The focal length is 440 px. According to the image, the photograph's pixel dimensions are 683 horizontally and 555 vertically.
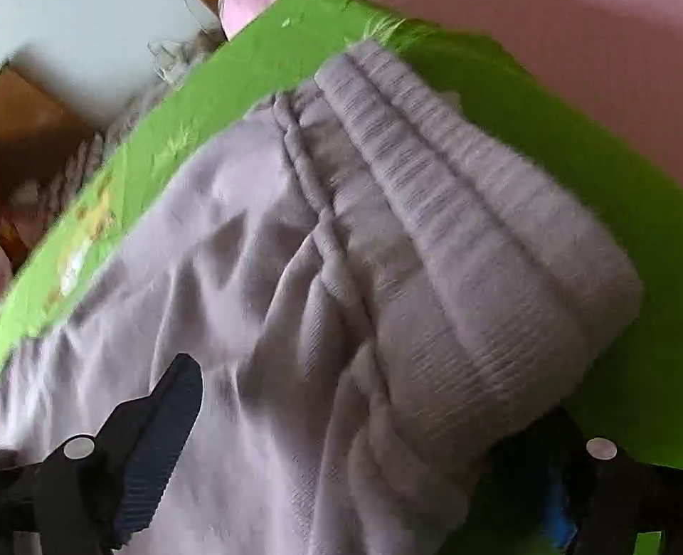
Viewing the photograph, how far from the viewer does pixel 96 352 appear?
0.220 meters

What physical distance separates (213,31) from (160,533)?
1.517 m

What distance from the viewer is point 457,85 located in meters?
0.190

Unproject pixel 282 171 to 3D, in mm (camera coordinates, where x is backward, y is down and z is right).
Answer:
(-163, -40, -23)

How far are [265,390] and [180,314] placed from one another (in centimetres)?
7.5

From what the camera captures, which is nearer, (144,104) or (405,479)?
(405,479)

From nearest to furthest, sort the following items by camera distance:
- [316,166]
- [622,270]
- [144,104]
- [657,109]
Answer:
[622,270]
[316,166]
[657,109]
[144,104]

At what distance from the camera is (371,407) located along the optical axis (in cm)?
9.7

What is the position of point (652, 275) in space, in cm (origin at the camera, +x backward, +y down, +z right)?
(-10.9, 0.1, 9.3)

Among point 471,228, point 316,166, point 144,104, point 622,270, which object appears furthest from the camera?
point 144,104

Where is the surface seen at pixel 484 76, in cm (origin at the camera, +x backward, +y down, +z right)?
(-18.4, -9.3, 6.8)

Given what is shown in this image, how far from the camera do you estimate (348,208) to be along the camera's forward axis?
0.443 feet

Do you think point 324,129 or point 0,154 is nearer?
point 324,129

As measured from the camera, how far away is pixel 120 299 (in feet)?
0.753

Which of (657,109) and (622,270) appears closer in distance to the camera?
(622,270)

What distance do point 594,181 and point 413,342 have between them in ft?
0.300

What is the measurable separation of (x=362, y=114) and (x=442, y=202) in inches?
2.28

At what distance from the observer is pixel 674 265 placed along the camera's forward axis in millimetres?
105

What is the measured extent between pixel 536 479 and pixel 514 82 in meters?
0.164

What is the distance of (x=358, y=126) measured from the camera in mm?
151

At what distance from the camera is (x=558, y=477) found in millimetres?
71

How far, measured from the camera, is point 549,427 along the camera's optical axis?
85 millimetres

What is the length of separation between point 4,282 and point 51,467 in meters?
1.328
